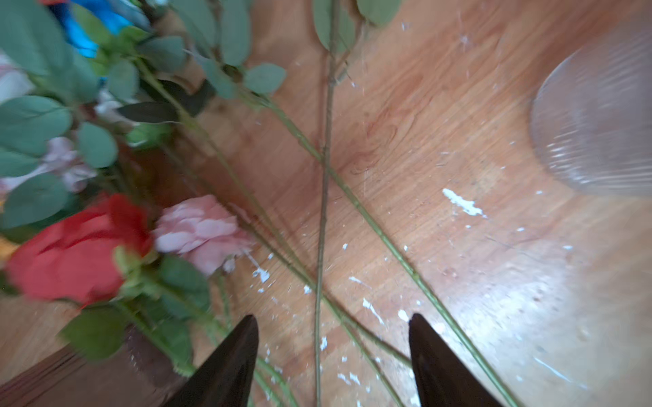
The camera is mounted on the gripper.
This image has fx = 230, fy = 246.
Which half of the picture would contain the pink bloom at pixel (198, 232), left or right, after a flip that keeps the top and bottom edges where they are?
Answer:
right
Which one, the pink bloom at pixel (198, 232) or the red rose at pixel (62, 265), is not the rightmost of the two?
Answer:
the red rose
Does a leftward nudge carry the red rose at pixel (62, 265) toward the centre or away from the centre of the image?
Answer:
away from the centre
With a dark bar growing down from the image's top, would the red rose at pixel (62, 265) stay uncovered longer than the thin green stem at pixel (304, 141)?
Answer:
yes
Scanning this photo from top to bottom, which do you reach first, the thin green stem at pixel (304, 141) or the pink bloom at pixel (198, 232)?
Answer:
the thin green stem
